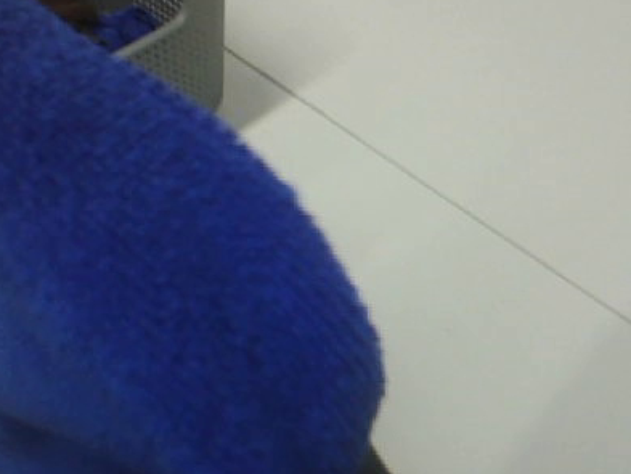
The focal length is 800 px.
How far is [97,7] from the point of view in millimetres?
953

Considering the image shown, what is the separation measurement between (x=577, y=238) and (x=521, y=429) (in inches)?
8.67

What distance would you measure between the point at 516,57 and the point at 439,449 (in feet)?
1.669

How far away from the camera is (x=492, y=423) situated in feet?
2.160

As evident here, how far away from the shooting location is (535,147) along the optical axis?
2.828ft

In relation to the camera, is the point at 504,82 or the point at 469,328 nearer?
the point at 469,328

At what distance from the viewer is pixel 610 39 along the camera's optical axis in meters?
0.978

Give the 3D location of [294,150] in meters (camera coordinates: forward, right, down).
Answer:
(0.844, -0.022, -0.091)

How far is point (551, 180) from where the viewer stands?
832mm

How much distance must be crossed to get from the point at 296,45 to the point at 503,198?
31.1 cm

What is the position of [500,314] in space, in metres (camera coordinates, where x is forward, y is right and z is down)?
(0.727, 0.167, 0.070)

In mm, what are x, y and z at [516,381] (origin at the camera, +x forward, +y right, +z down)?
(685, 170, 123)

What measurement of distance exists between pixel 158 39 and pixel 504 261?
379 millimetres

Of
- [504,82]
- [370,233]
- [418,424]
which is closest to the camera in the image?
[418,424]

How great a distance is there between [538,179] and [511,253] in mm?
105

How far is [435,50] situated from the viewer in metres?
0.954

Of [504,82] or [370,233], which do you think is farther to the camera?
[504,82]

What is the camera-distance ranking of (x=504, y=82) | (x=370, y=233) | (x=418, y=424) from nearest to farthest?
(x=418, y=424)
(x=370, y=233)
(x=504, y=82)

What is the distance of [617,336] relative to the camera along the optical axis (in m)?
0.719

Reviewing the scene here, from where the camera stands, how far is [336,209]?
79.5 centimetres

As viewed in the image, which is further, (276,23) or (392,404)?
(276,23)

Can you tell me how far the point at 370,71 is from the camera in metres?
0.925

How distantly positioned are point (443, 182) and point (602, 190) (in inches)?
6.33
